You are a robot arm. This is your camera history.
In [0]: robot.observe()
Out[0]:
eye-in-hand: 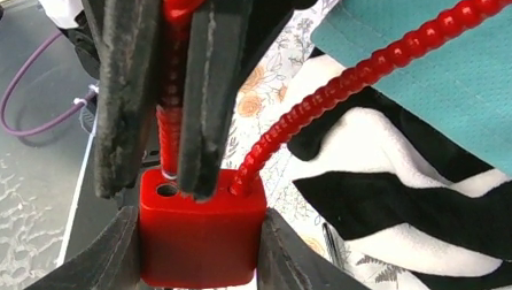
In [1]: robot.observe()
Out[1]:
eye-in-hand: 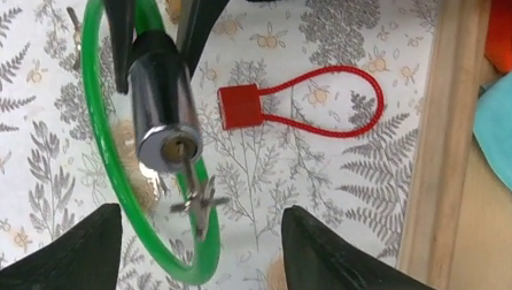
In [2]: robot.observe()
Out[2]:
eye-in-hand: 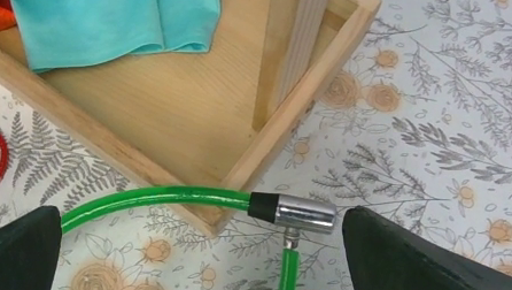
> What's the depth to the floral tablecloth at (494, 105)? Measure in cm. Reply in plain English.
Relative to the camera, the floral tablecloth at (494, 105) sits at a depth of 45.5 centimetres.
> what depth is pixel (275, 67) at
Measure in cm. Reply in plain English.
In camera coordinates, pixel (275, 67) has a depth of 31.7 centimetres.
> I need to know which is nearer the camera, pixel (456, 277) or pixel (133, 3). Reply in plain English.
Of pixel (456, 277) and pixel (133, 3), the camera is closer to pixel (456, 277).
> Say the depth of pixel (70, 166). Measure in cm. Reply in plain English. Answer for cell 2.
Pixel (70, 166) sits 40.5 centimetres from the camera.
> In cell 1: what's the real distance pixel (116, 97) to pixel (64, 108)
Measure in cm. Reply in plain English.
In the real scene, pixel (116, 97) and pixel (64, 108) are separated by 4.2 centimetres, point to point.
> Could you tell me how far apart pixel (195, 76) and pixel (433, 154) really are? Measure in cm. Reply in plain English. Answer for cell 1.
The real-world distance between pixel (195, 76) and pixel (433, 154) is approximately 19.9 centimetres.
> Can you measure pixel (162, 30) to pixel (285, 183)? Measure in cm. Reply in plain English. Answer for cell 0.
A string stretched from pixel (162, 30) to pixel (285, 183) would measure 39.1 centimetres.
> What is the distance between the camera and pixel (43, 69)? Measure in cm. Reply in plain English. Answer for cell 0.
Measured from the camera, pixel (43, 69) is 67.7 centimetres away.
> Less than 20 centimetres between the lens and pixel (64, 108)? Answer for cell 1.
no
